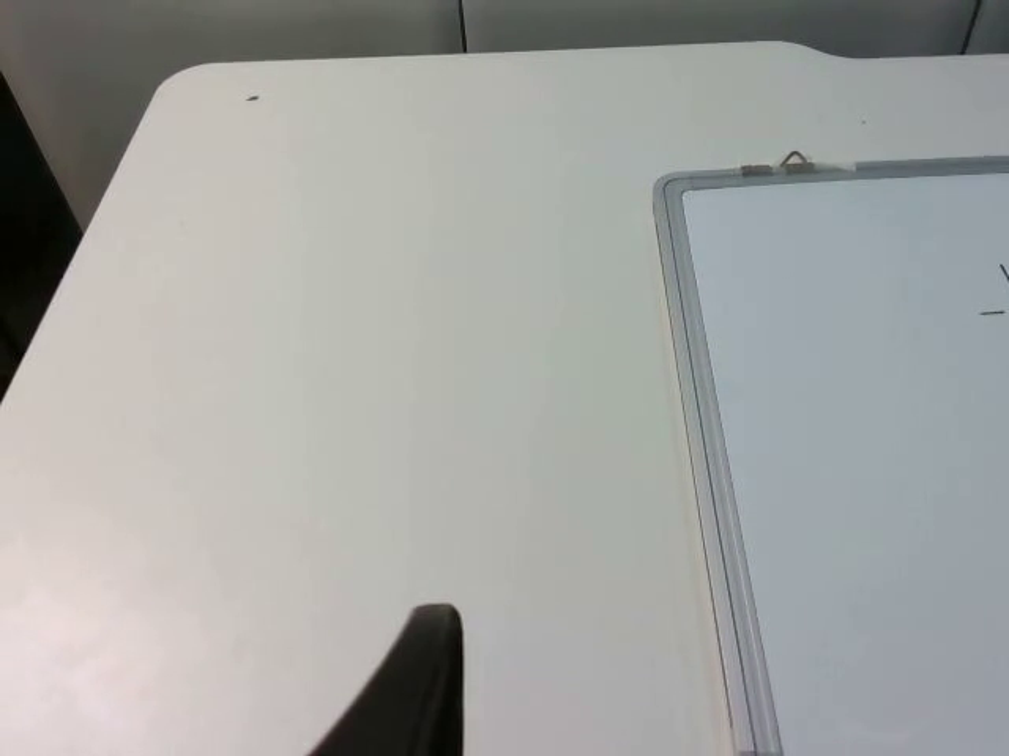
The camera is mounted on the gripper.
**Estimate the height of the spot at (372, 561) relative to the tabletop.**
0 inches.

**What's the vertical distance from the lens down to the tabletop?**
15 inches.

